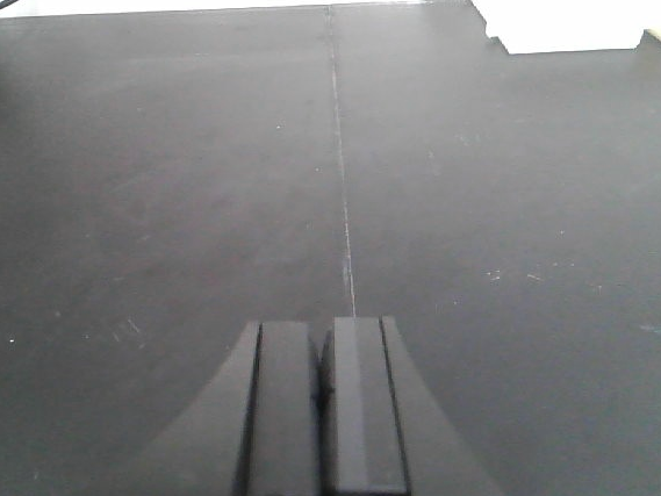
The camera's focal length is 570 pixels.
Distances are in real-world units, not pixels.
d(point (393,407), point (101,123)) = 471 millimeters
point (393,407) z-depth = 88 millimeters
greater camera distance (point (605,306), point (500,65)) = Point (500,65)
